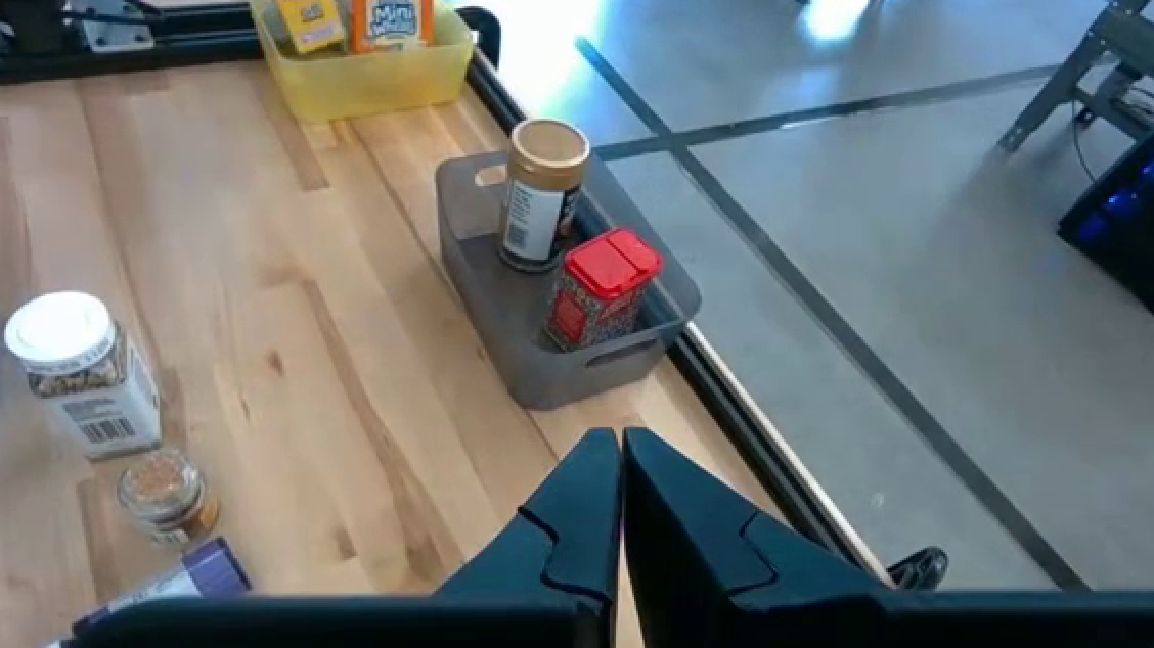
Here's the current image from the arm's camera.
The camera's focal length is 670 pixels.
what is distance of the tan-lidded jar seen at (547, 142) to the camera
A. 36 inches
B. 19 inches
B.
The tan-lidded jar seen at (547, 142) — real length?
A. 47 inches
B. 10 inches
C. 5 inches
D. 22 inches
C.
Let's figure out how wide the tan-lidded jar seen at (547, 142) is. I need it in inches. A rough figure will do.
2 inches
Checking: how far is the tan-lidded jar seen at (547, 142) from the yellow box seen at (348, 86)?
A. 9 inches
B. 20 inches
A.
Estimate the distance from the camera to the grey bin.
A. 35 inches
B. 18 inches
B.
